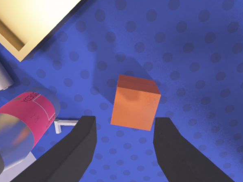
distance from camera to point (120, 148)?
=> 20.4 cm
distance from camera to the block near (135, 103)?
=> 13.9 cm
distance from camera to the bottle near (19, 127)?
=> 12.0 cm
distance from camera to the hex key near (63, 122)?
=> 18.6 cm
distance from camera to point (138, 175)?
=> 22.2 cm
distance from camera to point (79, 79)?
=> 17.1 cm
